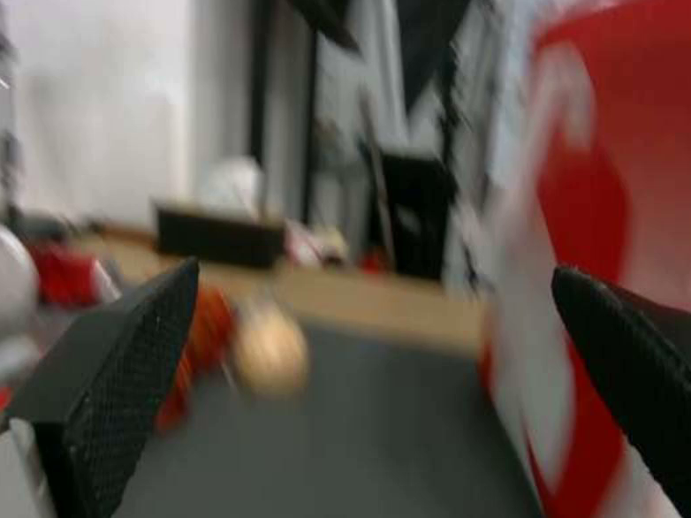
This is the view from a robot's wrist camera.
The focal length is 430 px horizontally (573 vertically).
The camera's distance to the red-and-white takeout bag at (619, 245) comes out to 250 millimetres.
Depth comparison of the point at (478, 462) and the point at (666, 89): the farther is the point at (478, 462).
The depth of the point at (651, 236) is 229 millimetres.
